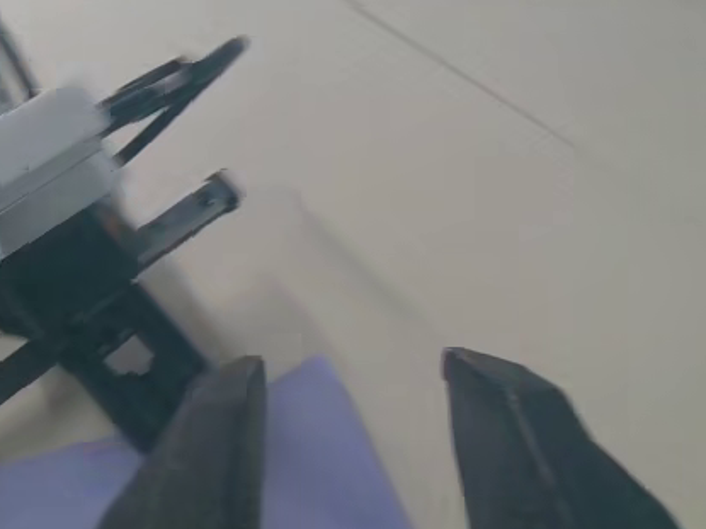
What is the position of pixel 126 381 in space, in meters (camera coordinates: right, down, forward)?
(-0.067, 0.035, 0.190)

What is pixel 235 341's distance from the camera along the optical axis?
23.8cm

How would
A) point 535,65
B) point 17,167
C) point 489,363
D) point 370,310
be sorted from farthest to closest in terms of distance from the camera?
point 535,65, point 370,310, point 17,167, point 489,363

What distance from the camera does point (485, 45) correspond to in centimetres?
38.7

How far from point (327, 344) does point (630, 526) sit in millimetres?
178

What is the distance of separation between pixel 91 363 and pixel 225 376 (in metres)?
0.116

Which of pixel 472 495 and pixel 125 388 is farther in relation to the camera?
pixel 125 388

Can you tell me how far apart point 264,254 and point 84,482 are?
4.37 inches

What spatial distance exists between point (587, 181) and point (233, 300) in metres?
0.165

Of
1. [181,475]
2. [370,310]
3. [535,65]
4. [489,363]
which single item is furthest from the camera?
[535,65]

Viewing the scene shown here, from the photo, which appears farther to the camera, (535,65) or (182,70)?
(535,65)

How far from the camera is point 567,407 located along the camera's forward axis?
0.253 ft

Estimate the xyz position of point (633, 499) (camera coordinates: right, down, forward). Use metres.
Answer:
(0.028, 0.023, 0.067)

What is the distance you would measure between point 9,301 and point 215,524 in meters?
0.141

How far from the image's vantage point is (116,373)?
0.191 metres

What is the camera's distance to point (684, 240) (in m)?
0.276

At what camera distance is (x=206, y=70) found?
212 millimetres

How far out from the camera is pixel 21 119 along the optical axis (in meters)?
0.166

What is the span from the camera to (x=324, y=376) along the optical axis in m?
0.229

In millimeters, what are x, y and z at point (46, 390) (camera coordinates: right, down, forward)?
(-107, 44, 223)

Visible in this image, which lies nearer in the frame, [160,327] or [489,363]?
[489,363]

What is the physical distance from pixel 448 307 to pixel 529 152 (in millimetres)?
105

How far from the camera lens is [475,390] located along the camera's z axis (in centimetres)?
8.8
